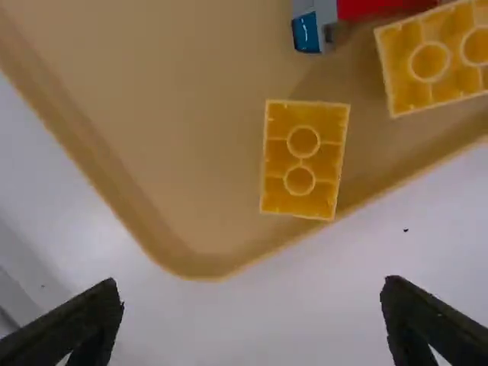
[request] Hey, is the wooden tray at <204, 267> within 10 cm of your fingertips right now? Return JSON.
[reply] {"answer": true}
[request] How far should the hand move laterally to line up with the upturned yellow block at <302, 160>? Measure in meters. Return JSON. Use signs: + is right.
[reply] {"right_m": 0.021}
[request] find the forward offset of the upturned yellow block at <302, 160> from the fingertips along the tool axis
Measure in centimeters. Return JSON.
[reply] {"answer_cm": 4.8}
